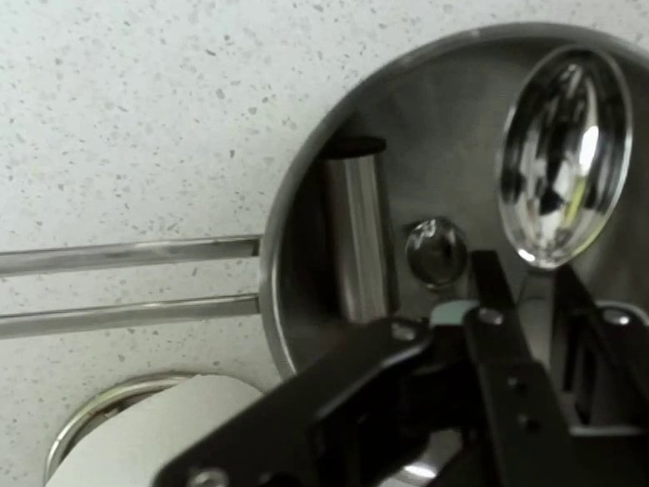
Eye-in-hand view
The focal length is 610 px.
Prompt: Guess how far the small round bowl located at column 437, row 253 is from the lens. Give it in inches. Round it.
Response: 12 in

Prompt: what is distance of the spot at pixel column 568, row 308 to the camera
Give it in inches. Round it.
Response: 5 in

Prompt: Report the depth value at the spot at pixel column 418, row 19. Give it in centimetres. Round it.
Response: 27 cm

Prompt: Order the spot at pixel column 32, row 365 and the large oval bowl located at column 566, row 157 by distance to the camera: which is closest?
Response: the large oval bowl located at column 566, row 157

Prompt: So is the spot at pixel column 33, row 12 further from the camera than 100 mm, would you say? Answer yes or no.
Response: yes

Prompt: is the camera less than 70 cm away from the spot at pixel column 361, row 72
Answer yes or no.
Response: yes

